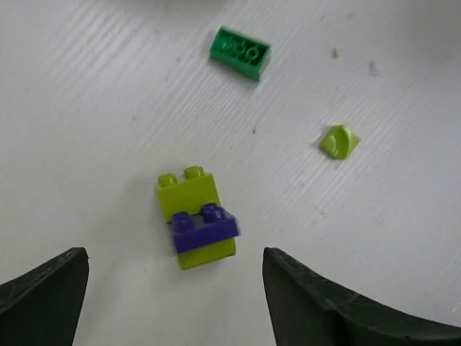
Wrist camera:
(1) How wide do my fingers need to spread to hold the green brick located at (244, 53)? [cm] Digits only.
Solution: 1.8
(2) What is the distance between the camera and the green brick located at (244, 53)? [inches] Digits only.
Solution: 8.3
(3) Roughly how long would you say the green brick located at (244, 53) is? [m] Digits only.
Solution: 0.033
